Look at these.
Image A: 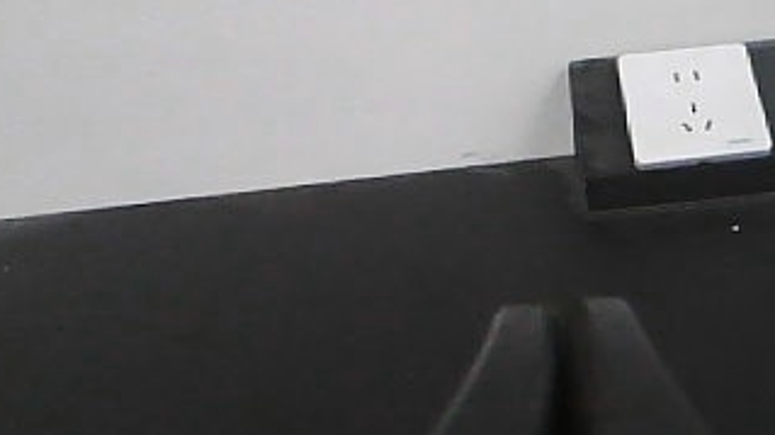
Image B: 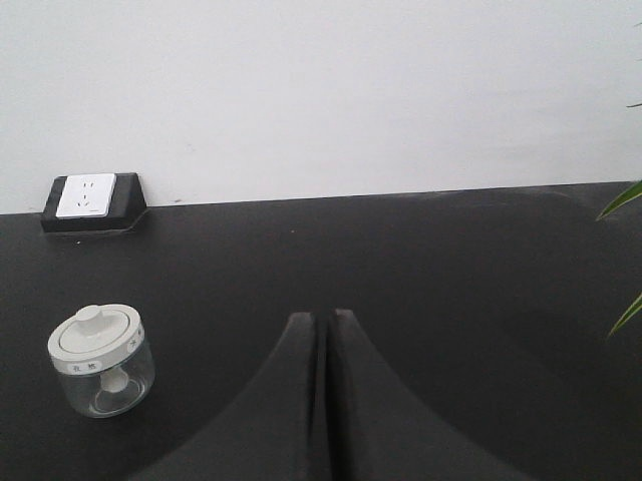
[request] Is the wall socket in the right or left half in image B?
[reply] Left
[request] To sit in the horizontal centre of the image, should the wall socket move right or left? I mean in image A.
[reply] Left
